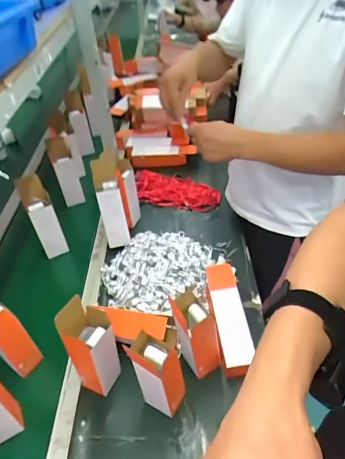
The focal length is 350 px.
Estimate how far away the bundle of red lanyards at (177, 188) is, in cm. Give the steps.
Opposite edges: (135, 184), (220, 201)
Real size ≈ 29.5 cm
Apparent size = √((220 - 135)² + (201 - 184)²) = 87 px
Distance from the camera = focal length × real size / apparent size = 350 × 29.5 / 87 = 118.7 cm
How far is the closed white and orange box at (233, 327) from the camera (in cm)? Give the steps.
Opposite edges: (217, 264), (243, 375)
Real size ≈ 25.1 cm
Apparent size = √((243 - 217)² + (375 - 264)²) = 114 px
Distance from the camera = focal length × real size / apparent size = 350 × 25.1 / 114 = 77.1 cm
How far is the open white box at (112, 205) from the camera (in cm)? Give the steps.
Opposite edges: (102, 152), (119, 247)
Real size ≈ 27.1 cm
Apparent size = √((119 - 102)² + (247 - 152)²) = 97 px
Distance from the camera = focal length × real size / apparent size = 350 × 27.1 / 97 = 97.8 cm
